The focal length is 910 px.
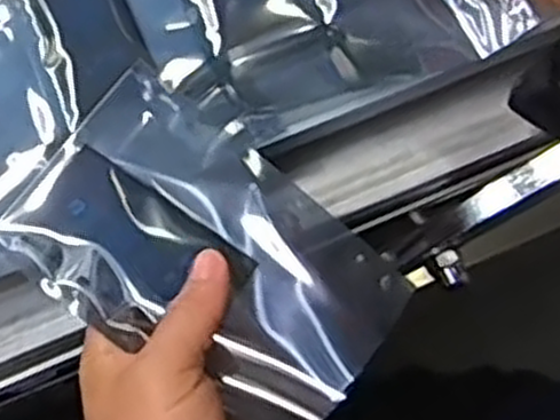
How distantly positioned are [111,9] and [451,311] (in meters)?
0.69

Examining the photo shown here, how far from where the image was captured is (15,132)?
42.8cm

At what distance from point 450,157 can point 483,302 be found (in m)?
0.60

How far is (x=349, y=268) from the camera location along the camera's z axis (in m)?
0.38

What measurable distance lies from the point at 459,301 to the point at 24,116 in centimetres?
71.5

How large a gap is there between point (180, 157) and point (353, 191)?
0.13m

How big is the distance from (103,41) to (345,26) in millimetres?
123

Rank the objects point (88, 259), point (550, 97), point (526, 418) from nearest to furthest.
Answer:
1. point (88, 259)
2. point (550, 97)
3. point (526, 418)

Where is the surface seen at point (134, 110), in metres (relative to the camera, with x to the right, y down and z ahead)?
(-0.059, -0.041, 0.370)

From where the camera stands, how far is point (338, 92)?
17.54 inches

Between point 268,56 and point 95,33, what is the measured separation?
90mm

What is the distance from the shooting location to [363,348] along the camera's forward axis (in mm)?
381

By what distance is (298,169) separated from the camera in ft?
1.55

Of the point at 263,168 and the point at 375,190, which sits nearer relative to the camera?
the point at 263,168

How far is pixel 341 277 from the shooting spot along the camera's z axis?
0.38 metres

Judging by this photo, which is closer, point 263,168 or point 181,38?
point 263,168

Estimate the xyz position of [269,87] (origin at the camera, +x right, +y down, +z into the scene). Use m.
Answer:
(-0.005, -0.060, 0.446)

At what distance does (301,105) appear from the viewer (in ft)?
1.45

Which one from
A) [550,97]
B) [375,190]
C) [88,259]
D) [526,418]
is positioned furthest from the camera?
[526,418]

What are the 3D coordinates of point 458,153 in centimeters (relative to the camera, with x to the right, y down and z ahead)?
(9.0, -2.9, 47.0)

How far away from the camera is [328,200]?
0.48 m

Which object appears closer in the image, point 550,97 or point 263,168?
point 263,168

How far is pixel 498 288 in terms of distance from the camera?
1.03 meters
